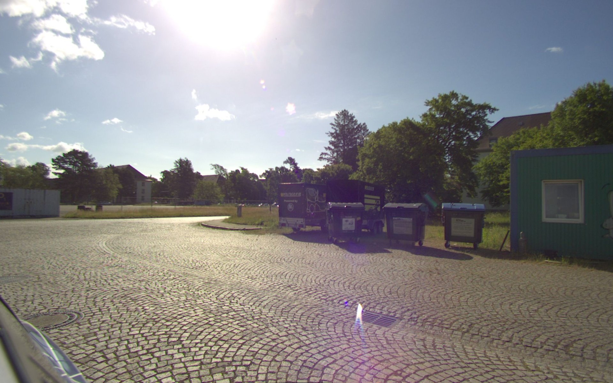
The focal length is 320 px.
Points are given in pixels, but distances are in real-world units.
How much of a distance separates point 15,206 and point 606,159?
3866cm

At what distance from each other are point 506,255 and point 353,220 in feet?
15.0

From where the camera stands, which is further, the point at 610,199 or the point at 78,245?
the point at 78,245

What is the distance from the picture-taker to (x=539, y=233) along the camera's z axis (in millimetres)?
9022

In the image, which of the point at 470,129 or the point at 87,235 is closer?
the point at 87,235

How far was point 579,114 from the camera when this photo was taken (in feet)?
89.3

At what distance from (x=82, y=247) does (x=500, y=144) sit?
54.8 metres

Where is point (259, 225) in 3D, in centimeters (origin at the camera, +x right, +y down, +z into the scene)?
(-250, 204, 1892)

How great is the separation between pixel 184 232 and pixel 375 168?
21.0 meters

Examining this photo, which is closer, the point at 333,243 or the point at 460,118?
the point at 333,243

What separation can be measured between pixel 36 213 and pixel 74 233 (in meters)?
20.2

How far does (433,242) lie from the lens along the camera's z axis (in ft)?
38.7

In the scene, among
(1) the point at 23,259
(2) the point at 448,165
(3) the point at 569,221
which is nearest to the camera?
(1) the point at 23,259

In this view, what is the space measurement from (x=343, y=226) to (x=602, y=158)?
7290 millimetres

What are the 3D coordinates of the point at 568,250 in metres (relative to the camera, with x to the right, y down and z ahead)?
(7.23, 1.58, 8.62)

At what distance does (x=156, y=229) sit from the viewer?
60.5 ft

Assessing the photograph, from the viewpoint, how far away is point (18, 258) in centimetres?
803

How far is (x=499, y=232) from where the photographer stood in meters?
11.9

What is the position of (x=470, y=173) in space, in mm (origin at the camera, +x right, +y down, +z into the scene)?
(18021, -1766, 34118)

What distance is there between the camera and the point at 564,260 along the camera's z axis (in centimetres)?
799

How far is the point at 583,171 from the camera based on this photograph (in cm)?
855

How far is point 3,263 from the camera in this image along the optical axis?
288 inches

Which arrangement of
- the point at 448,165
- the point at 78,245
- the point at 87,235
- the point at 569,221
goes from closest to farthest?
the point at 569,221, the point at 78,245, the point at 87,235, the point at 448,165
